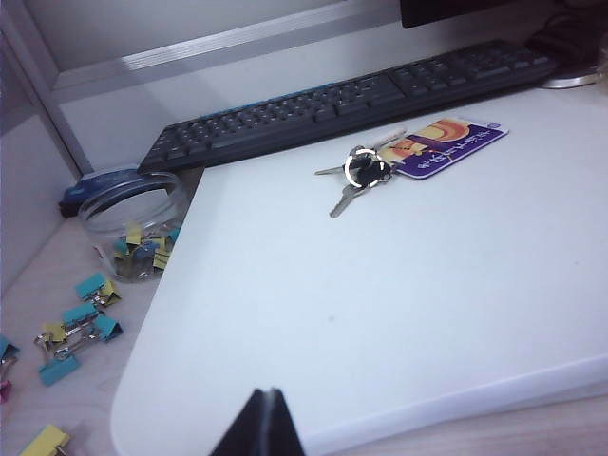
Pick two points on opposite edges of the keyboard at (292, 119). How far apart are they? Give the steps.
Real size ≈ 42.7 cm
Endpoints: (144, 158), (541, 55)
Size in pixels = √((541 - 144)² + (158 - 55)²) = 410 px
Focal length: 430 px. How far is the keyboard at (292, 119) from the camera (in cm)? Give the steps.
Depth = focal length · real size / size in pixels = 430 · 42.7 / 410 = 44.8 cm
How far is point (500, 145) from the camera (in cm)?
36.2
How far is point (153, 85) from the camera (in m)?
0.559
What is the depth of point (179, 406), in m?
0.213
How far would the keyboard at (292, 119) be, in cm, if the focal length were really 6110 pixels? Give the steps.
Depth = focal length · real size / size in pixels = 6110 · 42.7 / 410 = 636.3 cm
